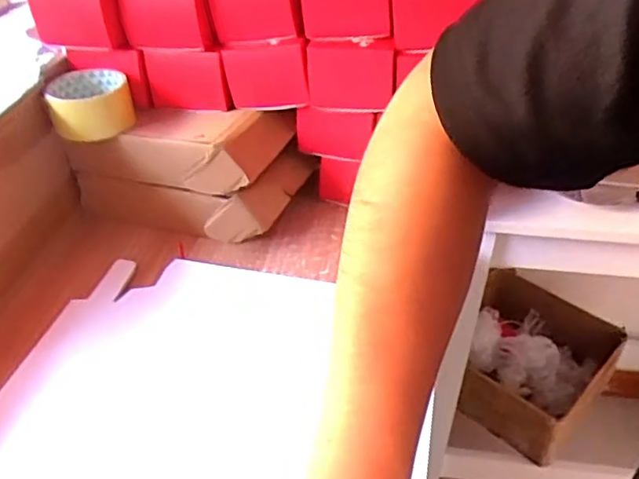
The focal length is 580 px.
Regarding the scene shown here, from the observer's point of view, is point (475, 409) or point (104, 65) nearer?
point (104, 65)

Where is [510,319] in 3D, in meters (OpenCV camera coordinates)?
(0.406, 0.171, 1.226)

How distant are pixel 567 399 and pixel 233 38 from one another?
940 mm

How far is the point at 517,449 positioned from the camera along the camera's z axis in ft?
3.61

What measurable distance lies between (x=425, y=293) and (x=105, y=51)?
1.513 feet

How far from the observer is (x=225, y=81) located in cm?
61.0

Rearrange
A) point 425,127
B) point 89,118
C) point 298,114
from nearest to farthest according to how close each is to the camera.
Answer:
point 425,127
point 89,118
point 298,114

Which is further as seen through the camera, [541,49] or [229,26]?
[229,26]

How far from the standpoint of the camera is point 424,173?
28.6 cm

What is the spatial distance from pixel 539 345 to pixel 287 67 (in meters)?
0.82

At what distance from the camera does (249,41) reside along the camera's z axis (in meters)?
0.60

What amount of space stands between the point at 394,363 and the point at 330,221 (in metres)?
0.41

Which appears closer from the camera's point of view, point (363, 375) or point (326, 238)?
point (363, 375)

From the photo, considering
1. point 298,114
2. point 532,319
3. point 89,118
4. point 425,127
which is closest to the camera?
point 425,127

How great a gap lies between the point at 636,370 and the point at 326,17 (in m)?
1.25

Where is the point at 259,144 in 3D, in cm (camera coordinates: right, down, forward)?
(-6.4, -10.1, 61.5)

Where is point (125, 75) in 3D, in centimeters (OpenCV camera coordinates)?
(-20.5, -17.3, 61.0)

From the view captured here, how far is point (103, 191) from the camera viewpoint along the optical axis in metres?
0.66

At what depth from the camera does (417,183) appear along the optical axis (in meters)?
0.29

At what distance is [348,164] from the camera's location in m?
0.68

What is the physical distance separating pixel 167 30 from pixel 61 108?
13.1 centimetres

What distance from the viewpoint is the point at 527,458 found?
3.611 feet

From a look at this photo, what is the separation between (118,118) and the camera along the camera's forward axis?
588mm
